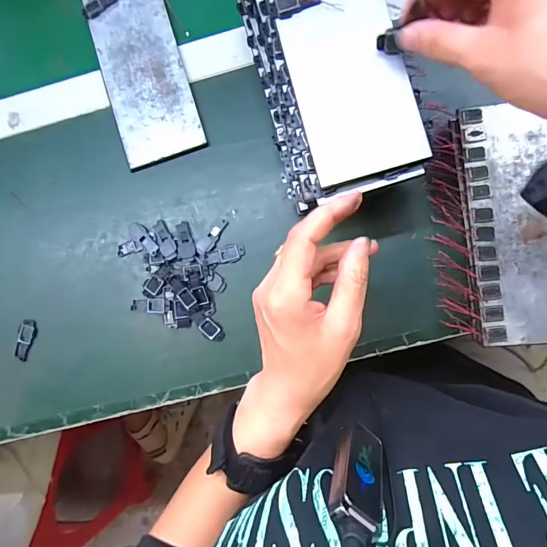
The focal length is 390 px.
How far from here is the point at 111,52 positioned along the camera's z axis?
0.392 m

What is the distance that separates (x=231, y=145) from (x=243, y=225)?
80mm

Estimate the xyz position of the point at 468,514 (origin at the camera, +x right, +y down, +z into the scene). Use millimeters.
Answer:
(98, 121, 196)

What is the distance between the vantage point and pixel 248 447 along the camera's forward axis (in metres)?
0.275

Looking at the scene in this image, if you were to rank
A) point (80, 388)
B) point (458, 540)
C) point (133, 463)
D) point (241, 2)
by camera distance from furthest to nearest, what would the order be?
point (133, 463)
point (80, 388)
point (241, 2)
point (458, 540)

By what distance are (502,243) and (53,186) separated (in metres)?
0.420

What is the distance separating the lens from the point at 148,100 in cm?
38.6

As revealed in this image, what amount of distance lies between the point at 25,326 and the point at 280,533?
0.319 m

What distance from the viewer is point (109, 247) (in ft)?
1.281

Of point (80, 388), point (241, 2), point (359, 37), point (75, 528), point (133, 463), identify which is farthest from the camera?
point (133, 463)

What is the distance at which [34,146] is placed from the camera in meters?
0.403

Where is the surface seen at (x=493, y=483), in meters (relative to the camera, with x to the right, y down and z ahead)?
(0.115, 0.109, 0.202)

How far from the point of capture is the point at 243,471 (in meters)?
0.277

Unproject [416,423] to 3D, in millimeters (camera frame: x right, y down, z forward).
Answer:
(95, 100, 260)

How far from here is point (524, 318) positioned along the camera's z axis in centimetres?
31.2

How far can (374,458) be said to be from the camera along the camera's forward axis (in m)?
0.229

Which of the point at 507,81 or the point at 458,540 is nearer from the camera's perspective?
the point at 458,540

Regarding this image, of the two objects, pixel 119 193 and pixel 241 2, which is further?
pixel 119 193

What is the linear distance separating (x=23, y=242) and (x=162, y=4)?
27.5cm

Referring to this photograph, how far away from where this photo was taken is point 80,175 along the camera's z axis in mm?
393

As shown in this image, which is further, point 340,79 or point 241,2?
point 241,2

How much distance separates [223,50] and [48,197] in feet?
0.745

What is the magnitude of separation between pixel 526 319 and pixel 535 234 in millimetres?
70
